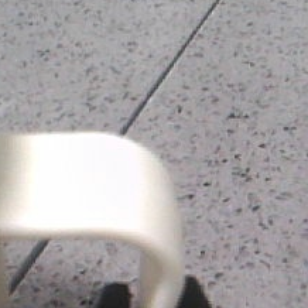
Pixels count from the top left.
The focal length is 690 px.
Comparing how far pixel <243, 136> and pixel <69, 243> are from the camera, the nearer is pixel <69, 243>.
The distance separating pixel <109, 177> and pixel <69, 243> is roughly 0.103 meters.
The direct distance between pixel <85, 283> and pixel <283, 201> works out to 0.063 meters.
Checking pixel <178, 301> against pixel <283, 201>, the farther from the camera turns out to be pixel <283, 201>.
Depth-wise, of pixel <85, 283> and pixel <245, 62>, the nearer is pixel <85, 283>.
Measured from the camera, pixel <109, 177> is 0.092 meters away.
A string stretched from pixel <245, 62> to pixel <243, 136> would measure 0.040 meters.
